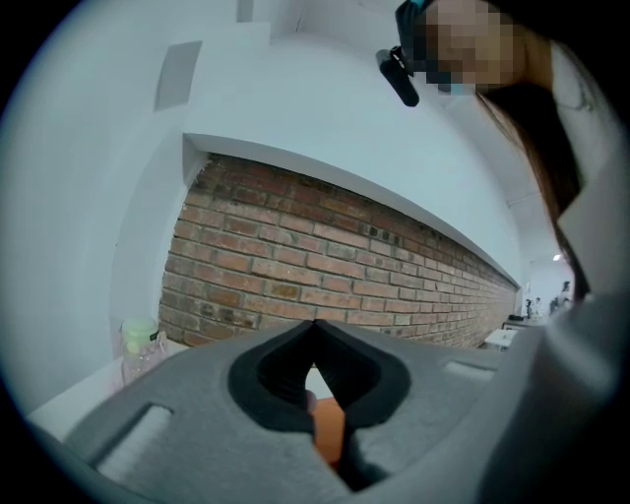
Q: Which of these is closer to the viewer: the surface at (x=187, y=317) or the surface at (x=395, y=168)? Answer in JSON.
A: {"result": "surface at (x=187, y=317)"}
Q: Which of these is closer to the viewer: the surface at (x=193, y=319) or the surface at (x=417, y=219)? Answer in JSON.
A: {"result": "surface at (x=193, y=319)"}
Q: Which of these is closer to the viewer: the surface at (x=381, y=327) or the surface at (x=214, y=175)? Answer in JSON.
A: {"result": "surface at (x=214, y=175)"}
